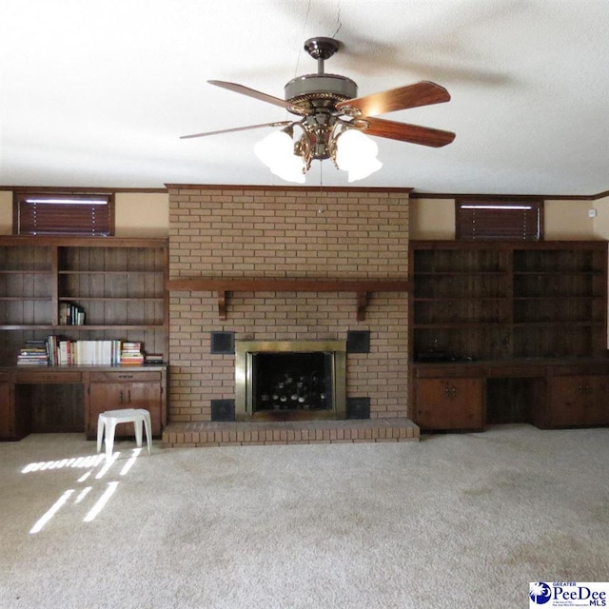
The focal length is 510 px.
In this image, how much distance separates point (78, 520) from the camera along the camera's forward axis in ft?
10.3

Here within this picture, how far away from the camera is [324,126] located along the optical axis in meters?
2.08

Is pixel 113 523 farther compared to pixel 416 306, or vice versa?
pixel 416 306

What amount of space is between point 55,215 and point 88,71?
10.2 feet

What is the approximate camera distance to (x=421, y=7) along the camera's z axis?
1.89 metres

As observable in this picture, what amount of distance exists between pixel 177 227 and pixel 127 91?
2348 mm

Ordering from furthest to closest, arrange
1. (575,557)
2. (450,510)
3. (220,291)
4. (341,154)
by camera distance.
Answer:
(220,291)
(450,510)
(575,557)
(341,154)

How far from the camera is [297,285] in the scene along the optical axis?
485 cm

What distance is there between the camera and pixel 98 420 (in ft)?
15.5

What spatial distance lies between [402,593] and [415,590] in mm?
67

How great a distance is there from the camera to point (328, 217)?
5148 mm

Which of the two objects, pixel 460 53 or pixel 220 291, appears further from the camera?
pixel 220 291

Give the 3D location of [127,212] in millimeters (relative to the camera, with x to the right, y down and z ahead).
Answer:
(-1809, -941, 5270)

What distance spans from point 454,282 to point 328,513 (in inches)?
122

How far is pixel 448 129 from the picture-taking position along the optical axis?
3.34 metres

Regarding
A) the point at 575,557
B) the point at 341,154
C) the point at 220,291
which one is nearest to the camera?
the point at 341,154

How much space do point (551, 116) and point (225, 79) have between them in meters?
1.94

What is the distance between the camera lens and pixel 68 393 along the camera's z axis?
520 centimetres

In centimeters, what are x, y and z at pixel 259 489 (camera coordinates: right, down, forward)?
(-32, 132, 367)

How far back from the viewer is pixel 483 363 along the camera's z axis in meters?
5.14

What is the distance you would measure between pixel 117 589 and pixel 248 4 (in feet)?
8.50

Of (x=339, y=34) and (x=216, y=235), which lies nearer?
(x=339, y=34)

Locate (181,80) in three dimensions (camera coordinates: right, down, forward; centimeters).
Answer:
(-62, -113, 260)
